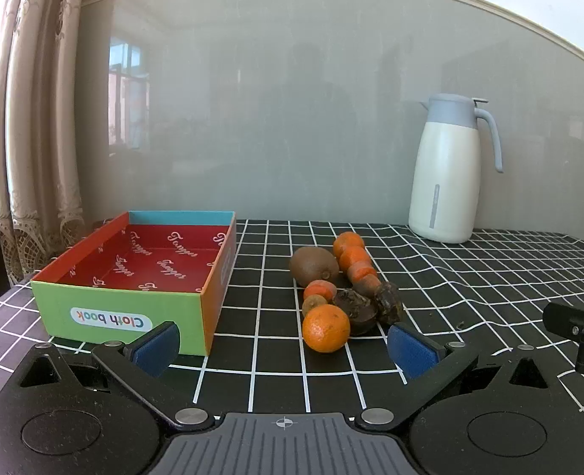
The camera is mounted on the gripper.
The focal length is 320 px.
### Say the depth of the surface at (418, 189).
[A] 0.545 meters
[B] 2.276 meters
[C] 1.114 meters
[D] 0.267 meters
[A] 0.545 meters

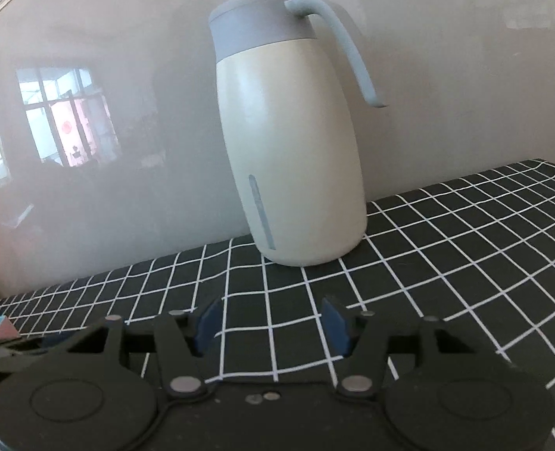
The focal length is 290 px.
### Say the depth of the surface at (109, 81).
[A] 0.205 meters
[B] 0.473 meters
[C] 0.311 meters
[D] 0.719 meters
[C] 0.311 meters

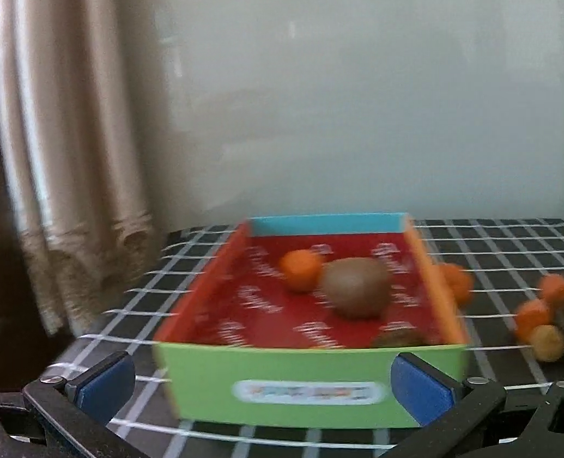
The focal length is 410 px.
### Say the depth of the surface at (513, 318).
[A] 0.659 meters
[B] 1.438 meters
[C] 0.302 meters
[C] 0.302 meters

